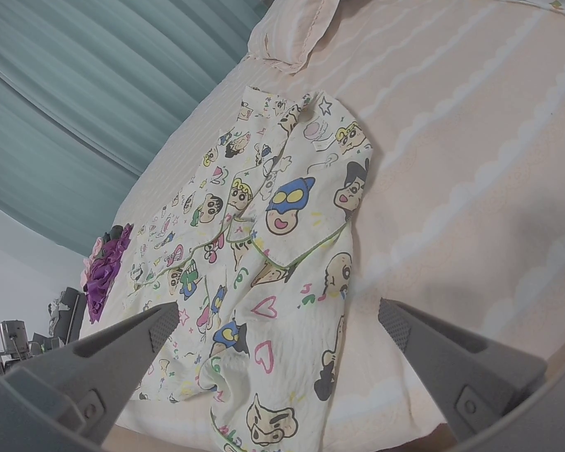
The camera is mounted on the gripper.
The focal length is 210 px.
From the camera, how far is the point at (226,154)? Roughly 369 mm.
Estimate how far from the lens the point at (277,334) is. Roughly 150 mm.
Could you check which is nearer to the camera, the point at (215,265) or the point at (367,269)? The point at (367,269).
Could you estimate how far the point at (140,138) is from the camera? Roughly 1401 mm.
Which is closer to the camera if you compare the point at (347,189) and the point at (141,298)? The point at (347,189).
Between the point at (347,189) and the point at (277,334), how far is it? Roughly 127 mm.
